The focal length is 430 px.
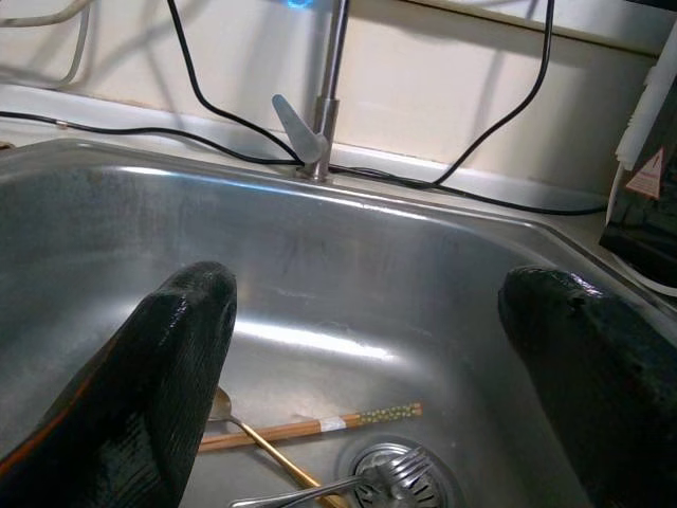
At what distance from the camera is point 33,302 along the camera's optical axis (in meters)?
0.380

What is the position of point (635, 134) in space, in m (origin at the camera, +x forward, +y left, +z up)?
(0.434, -0.301, 0.112)

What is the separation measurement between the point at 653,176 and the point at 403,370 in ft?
1.021

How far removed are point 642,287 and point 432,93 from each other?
0.306 m

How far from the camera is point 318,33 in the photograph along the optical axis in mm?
495

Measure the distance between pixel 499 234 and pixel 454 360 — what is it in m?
0.145

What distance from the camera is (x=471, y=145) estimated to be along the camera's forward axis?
50.6 centimetres

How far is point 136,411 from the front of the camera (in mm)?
58

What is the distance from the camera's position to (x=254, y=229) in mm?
465

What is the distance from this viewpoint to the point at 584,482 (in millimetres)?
72

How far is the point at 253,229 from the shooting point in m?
0.465

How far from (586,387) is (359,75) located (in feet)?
1.628

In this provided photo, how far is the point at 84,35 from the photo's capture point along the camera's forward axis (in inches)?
19.36

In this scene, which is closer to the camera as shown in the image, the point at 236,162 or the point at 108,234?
the point at 108,234

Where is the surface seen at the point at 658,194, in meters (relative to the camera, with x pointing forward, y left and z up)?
(0.382, -0.286, 0.046)

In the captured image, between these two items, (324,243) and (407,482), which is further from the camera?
(324,243)

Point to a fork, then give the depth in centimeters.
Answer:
(398,475), 38.2 centimeters
